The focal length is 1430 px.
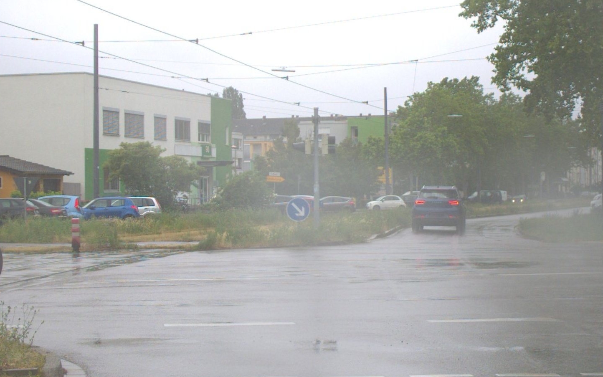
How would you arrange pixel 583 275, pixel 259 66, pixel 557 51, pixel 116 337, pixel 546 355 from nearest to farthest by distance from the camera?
pixel 546 355, pixel 116 337, pixel 583 275, pixel 259 66, pixel 557 51

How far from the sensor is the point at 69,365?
11.2 metres

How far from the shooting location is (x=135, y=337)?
14247 millimetres

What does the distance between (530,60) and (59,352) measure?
46.1m

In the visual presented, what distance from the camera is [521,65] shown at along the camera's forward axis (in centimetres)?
5569

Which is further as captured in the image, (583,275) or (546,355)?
(583,275)

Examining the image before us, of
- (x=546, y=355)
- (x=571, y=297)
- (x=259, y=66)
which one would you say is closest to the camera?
(x=546, y=355)

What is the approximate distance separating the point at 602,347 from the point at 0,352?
573 centimetres

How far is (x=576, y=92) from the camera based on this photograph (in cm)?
5709

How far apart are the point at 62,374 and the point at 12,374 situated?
1.28ft

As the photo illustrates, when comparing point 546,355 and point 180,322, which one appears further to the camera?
point 180,322

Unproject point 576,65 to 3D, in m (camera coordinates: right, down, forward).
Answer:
(10.76, -4.78, 56.05)

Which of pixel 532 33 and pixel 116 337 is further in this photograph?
pixel 532 33

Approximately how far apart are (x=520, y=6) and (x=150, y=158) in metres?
31.5

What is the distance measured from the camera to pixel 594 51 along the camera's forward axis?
56857 millimetres

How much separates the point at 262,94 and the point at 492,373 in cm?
2481

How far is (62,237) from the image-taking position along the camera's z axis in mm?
41049

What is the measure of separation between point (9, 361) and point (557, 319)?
7.25 metres

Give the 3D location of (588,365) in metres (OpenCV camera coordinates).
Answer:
(2.43, 1.50, 12.15)

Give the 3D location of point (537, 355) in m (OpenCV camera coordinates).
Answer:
(2.10, 1.48, 12.72)

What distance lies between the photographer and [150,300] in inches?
730

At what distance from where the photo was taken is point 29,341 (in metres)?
12.1

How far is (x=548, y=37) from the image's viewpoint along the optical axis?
51387mm
